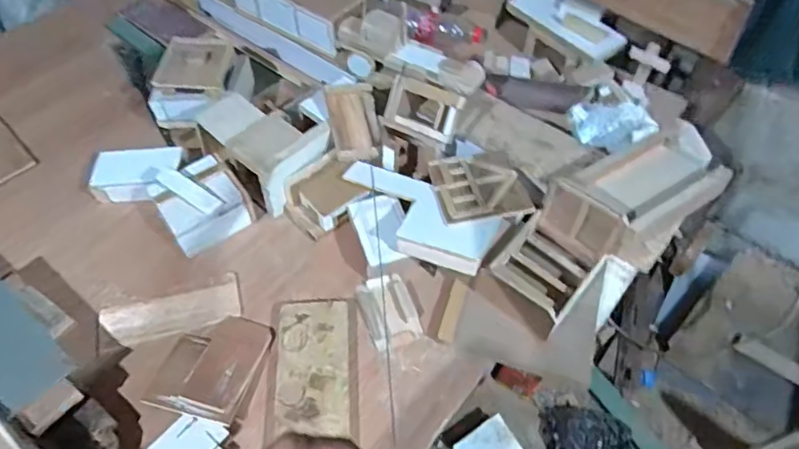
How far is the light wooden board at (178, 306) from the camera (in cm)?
76.5
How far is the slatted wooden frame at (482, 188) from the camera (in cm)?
81.6
